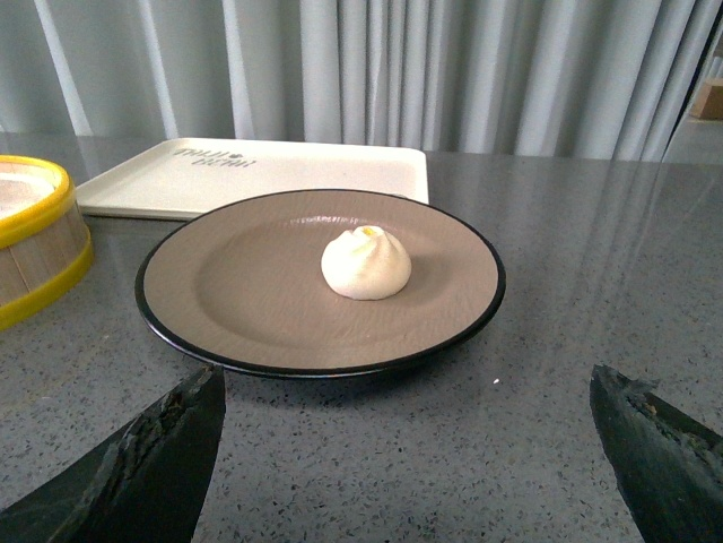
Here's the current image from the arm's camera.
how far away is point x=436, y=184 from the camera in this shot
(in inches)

22.2 inches or so.

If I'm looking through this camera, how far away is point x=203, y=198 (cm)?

Close to 50.1 centimetres.

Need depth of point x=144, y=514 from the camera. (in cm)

Depth: 7.2 centimetres.

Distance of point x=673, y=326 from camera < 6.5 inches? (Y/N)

N

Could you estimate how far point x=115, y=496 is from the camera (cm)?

Point x=115, y=496 sits about 6.5 centimetres away.

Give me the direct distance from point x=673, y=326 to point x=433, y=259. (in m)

approx 0.174 metres

